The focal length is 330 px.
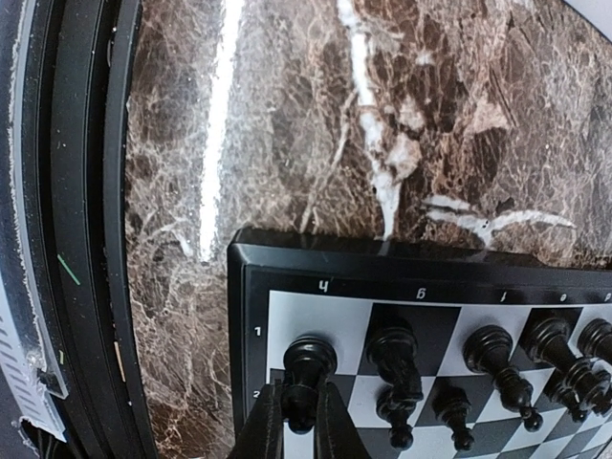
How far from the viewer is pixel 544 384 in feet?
0.359

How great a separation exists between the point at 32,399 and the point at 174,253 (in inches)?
7.19

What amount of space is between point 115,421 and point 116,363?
5.3 centimetres

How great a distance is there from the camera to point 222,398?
0.460ft

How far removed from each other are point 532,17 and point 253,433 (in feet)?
0.519

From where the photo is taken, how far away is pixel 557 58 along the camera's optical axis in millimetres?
84

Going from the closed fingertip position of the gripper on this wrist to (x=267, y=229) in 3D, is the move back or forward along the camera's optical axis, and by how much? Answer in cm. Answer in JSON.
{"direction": "forward", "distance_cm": 1.8}

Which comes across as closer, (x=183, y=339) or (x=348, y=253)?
(x=348, y=253)

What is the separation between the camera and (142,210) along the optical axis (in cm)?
11.3

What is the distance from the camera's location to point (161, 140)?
104 millimetres

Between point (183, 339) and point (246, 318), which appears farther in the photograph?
point (183, 339)

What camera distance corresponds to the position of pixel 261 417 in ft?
0.235

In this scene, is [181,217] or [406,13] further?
[181,217]

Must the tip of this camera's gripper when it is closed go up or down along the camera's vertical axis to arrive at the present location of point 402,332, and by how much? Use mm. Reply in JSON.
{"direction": "up", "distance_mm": 19}

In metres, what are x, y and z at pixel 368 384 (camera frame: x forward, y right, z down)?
(0.111, 0.027, 0.058)

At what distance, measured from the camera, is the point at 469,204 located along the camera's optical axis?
105 millimetres

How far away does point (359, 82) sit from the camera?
0.312 ft

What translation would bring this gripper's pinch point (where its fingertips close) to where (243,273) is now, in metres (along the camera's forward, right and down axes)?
(0.006, -0.017, -0.038)

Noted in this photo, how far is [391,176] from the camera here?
10.4cm

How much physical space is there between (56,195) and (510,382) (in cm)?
18.1

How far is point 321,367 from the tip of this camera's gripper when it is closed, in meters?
0.012

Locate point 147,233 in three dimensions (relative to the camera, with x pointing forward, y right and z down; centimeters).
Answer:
(11.5, -5.7, 0.1)

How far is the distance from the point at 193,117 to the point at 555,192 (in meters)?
0.137

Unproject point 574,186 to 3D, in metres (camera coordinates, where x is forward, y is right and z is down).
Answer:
(0.099, 0.112, -0.017)

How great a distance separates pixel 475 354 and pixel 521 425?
0.258ft
